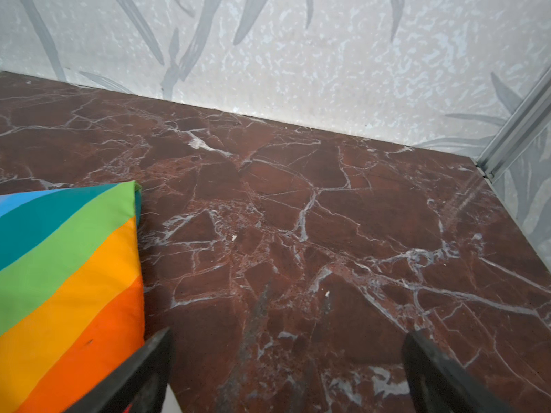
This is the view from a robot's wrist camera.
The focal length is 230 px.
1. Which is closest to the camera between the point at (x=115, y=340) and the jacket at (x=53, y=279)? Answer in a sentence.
Between the point at (x=115, y=340) and the jacket at (x=53, y=279), the one more in the foreground is the point at (x=115, y=340).
